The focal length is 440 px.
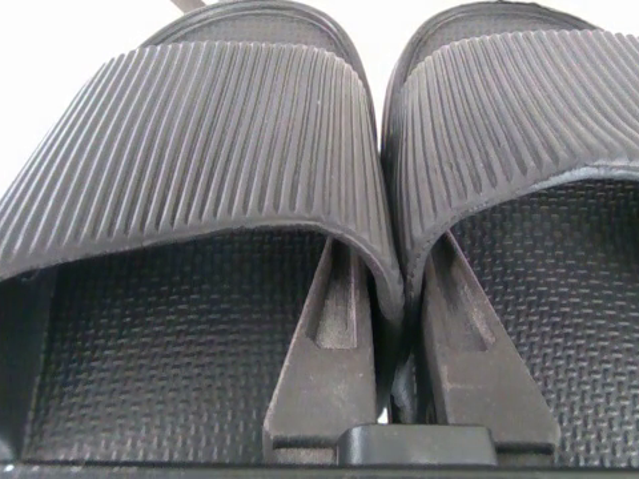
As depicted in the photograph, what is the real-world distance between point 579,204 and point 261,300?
9.4 centimetres

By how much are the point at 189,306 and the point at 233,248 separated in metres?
0.019

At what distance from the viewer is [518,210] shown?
4.64 inches

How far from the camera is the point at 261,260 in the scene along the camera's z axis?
0.121 meters

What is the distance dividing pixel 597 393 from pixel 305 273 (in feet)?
0.253

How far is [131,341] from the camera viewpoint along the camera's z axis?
113mm

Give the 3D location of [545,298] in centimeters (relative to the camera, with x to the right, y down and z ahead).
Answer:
(6.0, 1.6, 11.0)

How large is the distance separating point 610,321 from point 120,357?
0.124 meters

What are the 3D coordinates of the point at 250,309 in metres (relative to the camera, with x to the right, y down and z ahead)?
(-0.018, 0.018, 0.116)

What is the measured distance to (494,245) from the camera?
11.6 cm

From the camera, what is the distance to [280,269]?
12.0 centimetres

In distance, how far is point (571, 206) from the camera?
0.392 feet

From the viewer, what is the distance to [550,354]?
10.4cm

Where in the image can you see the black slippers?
[238, 147]

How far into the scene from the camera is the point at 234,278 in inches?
4.72
